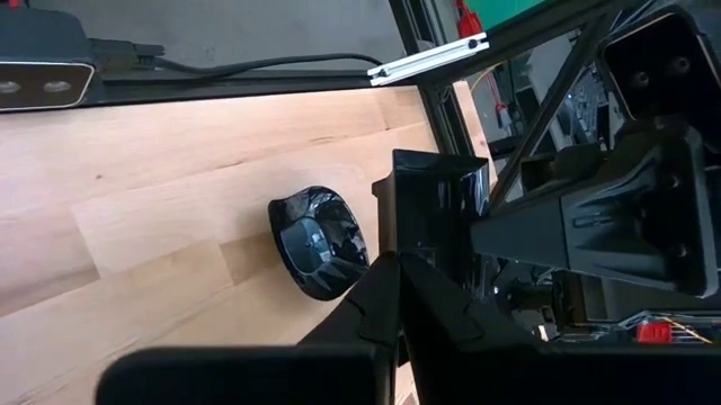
Q: Between the petal-edged plate at <321, 241> and the point at <468, 221>, what's the distance in mm? Roughly is fine.
A: Roughly 170 millimetres in a straight line.
Q: I'd like the distance from the camera to the point at <521, 253>. Measure in mm. Roughly is fine.
A: Its depth is about 133 millimetres.
Q: Which one's nearer, the point at <340, 254> or the point at <468, 221>?
A: The point at <468, 221> is nearer.
Q: Distance of the petal-edged plate at <321, 241> from camera < 400 millimetres? Yes or no?
A: Yes.
Q: Where along the depth axis is the point at <142, 309>, counting from the camera in mm? Roughly is fine.
A: Depth: 207 millimetres.
